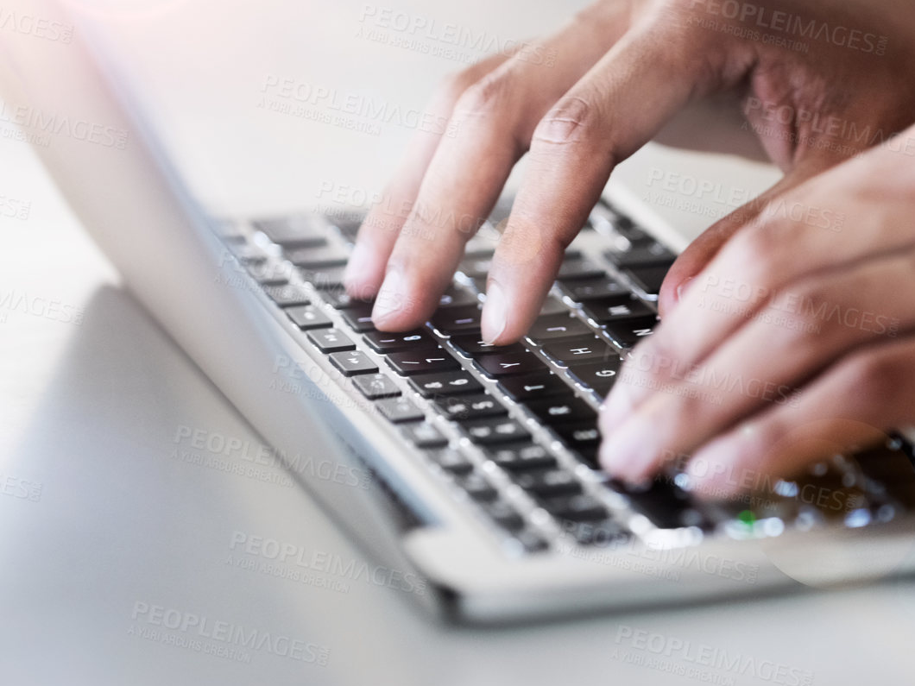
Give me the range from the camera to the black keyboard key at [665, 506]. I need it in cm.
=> ~48.1 cm
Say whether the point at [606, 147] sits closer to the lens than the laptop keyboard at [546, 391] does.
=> no
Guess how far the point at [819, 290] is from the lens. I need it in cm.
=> ~54.5 cm
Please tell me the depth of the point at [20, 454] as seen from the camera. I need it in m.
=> ~0.517 m
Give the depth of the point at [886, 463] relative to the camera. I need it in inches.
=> ~19.8 in
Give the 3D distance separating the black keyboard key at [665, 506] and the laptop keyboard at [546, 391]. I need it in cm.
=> ~6.4 cm
